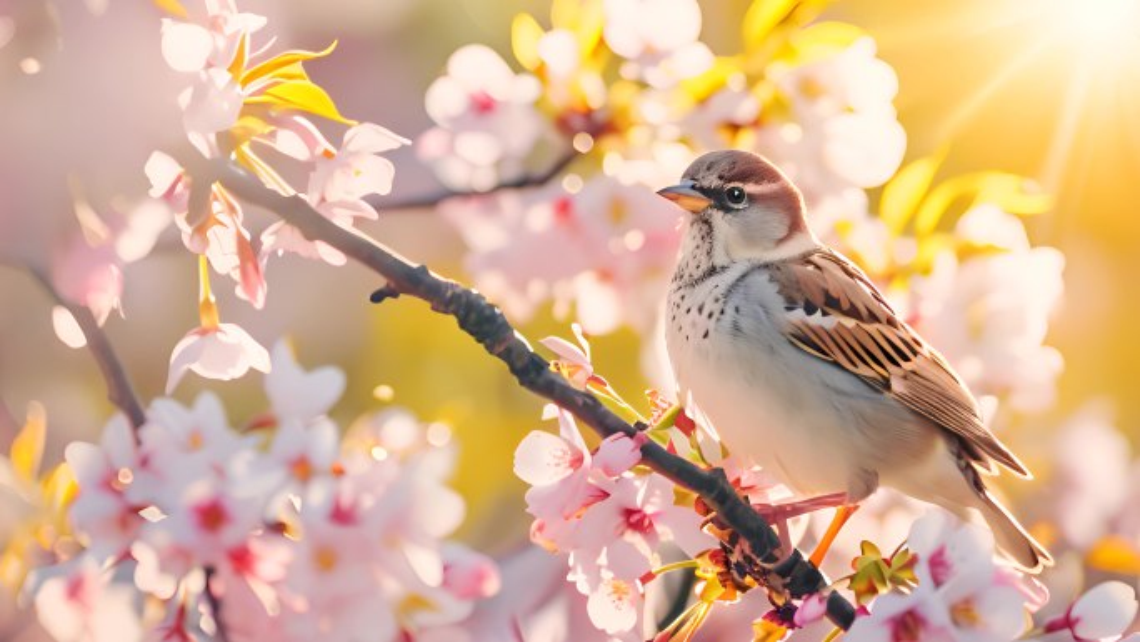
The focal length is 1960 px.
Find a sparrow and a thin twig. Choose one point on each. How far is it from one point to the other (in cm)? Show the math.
Sparrow: at (819, 357), depth: about 51.7 cm
Thin twig: at (539, 377), depth: about 41.7 cm
Difference across the image: about 7.2 cm
Depth difference = 51.7 - 41.7 = 10.0 cm
Total distance = sqrt(difference across the image^2 + depth difference^2) = sqrt(7.2^2 + 10.0^2) = 12.3 cm
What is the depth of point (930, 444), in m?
0.52
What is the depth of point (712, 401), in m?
0.49
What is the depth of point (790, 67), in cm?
52.8
